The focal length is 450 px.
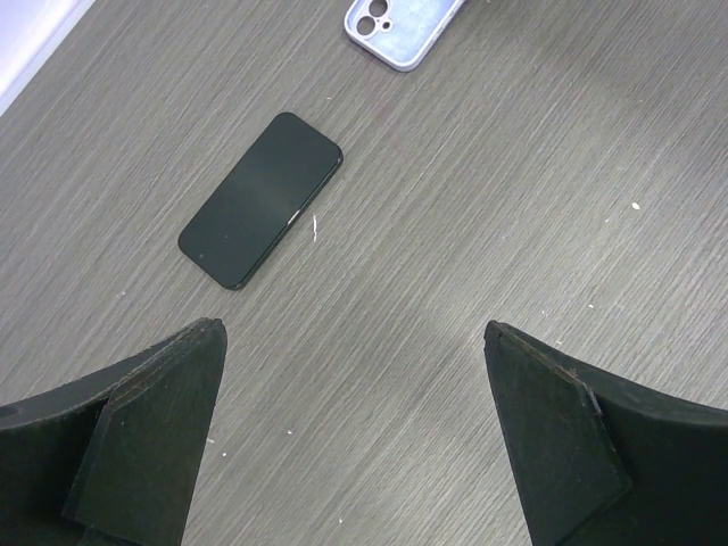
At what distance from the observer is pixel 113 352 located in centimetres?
37.1

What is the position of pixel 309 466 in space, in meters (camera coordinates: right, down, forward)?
(-0.041, 0.142, 0.331)

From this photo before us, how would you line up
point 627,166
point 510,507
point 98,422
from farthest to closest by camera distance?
point 627,166, point 510,507, point 98,422

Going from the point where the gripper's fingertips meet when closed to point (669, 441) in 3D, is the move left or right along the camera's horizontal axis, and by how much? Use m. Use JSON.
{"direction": "right", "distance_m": 0.046}

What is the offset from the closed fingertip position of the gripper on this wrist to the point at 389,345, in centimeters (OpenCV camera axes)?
(2.2, 3.4, 18.6)

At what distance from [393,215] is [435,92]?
0.107m

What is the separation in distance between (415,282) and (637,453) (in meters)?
0.271

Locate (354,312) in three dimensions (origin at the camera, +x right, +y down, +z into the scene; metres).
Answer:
(-0.008, 0.028, 0.343)

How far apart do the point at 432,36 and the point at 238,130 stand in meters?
0.180

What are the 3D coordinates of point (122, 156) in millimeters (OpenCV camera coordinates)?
(-219, -107, 399)

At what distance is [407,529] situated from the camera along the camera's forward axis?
1.029 feet

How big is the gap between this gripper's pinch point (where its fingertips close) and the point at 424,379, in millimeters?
193

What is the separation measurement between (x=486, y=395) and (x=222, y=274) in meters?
0.221

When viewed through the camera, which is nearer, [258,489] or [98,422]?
[98,422]

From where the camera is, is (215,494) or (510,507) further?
(215,494)

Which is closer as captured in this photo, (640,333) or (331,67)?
(640,333)

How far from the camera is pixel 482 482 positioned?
0.310 meters

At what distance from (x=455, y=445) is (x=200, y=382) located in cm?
24.0

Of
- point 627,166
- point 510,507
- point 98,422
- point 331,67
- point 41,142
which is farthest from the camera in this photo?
point 41,142

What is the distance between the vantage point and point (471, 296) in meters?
0.331

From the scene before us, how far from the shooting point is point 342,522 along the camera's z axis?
0.321 metres

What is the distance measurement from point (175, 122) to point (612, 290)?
38.3 cm

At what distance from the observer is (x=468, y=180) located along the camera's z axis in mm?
344

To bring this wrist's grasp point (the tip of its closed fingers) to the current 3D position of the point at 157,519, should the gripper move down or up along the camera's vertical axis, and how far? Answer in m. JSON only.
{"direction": "down", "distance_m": 0.036}

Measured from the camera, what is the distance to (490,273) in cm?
33.1

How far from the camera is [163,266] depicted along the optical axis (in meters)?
0.375

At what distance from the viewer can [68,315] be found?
1.258ft
